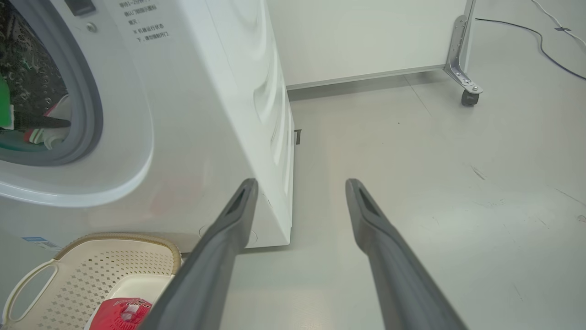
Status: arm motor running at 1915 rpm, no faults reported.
Check: the surface at (x=463, y=55) nearer than 330mm to camera?
Nope
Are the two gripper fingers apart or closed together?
The gripper fingers are apart, with a gap between them.
So which is further, the surface at (x=139, y=137) or the surface at (x=486, y=264)?
The surface at (x=486, y=264)
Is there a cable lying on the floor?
Yes, at the upper right
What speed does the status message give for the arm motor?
The arm motor is running at 1915 rpm.
Which has the larger distance to the camera, the surface at (x=90, y=148) or the surface at (x=120, y=106)?
The surface at (x=90, y=148)
The washing machine at pixel (x=206, y=91) and the surface at (x=262, y=24): which of them is farther from the lens?
The surface at (x=262, y=24)
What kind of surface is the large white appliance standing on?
A smooth, pale grey floor
